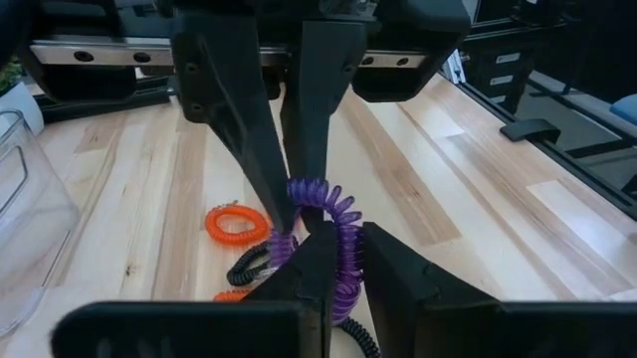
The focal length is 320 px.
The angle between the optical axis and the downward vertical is 50°.
